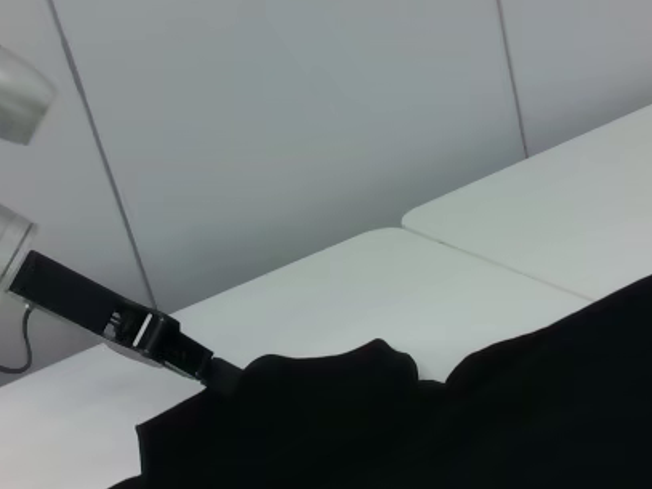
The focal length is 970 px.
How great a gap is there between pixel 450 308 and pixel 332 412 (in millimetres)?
152

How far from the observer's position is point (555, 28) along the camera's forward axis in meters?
0.934

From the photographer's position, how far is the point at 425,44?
89.6cm

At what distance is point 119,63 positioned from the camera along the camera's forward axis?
2.667 ft

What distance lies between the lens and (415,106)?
91.2cm

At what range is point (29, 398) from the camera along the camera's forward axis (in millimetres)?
717

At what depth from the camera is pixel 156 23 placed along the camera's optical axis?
2.665 feet

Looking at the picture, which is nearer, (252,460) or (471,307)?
(252,460)

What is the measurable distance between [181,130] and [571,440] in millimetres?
474

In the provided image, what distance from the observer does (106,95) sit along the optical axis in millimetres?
818

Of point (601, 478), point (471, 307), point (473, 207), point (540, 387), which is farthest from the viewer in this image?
point (473, 207)

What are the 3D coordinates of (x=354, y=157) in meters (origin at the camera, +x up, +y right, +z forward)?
(0.081, 0.027, 0.908)

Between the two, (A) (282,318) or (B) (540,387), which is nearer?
(B) (540,387)

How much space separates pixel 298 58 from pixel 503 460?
1.549 ft

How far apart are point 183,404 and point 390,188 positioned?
0.394 metres

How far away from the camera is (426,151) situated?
3.051 ft

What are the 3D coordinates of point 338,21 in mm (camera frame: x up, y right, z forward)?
(200, 12, 863)

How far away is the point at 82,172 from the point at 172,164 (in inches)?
3.09

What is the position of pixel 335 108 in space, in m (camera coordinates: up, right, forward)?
(0.125, 0.009, 0.887)

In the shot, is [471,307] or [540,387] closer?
[540,387]

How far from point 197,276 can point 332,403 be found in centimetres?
35.7

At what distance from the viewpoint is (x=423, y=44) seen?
0.896m

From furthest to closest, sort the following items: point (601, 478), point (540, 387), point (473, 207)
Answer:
point (473, 207) > point (540, 387) > point (601, 478)
